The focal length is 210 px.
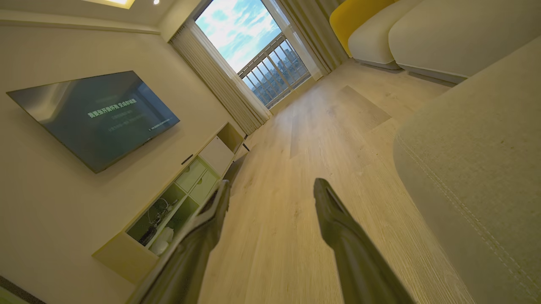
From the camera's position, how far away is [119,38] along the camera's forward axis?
2.60m

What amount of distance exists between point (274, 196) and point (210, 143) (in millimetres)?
1077

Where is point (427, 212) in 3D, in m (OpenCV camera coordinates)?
(0.222, 0.086, 0.292)

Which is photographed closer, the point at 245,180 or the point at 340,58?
the point at 245,180

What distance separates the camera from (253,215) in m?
1.37

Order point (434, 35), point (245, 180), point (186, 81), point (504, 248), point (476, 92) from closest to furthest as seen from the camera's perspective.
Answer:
1. point (504, 248)
2. point (476, 92)
3. point (434, 35)
4. point (245, 180)
5. point (186, 81)

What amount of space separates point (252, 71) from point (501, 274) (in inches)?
159.62

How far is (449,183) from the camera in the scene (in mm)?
269

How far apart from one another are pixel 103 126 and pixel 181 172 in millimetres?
743

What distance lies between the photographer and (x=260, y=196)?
5.020 ft

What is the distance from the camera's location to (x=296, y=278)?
770 mm

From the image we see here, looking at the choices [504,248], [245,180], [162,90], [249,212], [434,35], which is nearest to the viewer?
[504,248]

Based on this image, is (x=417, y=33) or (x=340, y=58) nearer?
(x=417, y=33)

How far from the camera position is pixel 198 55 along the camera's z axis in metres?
3.62

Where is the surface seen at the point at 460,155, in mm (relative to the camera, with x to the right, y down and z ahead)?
(259, 5, 281)

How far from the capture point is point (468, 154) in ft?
0.89

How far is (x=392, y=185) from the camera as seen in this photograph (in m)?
0.81

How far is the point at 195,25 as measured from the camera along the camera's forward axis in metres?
3.52

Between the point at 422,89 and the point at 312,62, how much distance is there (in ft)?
8.90

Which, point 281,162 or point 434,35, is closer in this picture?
point 434,35

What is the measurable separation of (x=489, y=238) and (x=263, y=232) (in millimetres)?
1039

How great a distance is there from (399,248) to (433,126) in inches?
16.49

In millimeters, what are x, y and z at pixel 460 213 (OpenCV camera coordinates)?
(221, 72, 239)
